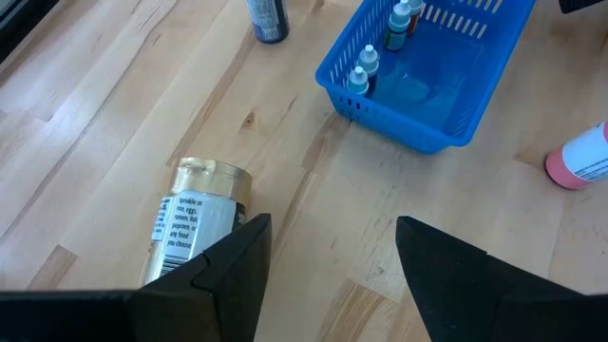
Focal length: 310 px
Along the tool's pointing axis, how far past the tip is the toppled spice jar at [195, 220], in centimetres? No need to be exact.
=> 7 centimetres
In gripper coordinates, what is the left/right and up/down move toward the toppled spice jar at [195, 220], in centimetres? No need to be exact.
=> 8 centimetres left, 4 centimetres down
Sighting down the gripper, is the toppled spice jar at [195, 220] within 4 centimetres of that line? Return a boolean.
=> false
